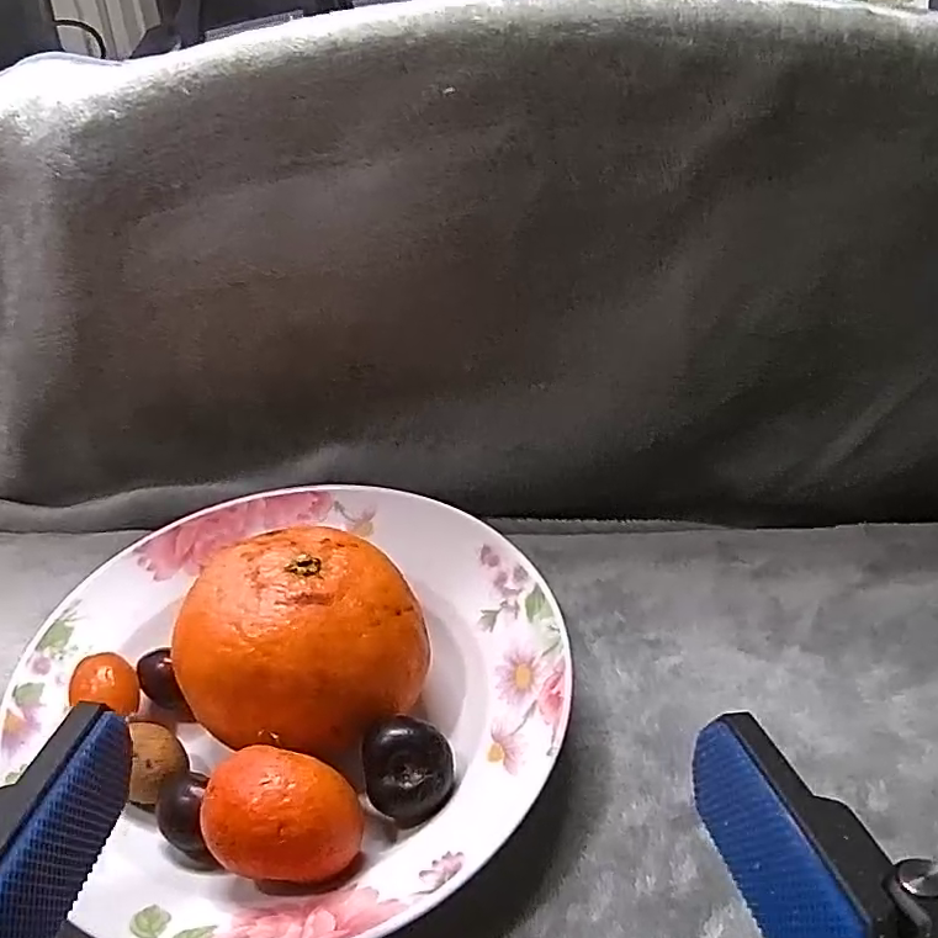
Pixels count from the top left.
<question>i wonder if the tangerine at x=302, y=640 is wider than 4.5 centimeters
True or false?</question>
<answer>True.</answer>
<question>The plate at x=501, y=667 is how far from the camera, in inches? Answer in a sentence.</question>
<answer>The distance between the lens and the plate at x=501, y=667 is 8.6 inches.</answer>
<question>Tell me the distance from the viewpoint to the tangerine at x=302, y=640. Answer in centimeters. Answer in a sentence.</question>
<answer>The tangerine at x=302, y=640 has a depth from the camera of 19.0 centimeters.</answer>
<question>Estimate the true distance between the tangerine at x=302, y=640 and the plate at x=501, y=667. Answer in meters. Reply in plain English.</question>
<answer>Straight-line distance, the tangerine at x=302, y=640 to the plate at x=501, y=667: 0.062 meters.</answer>
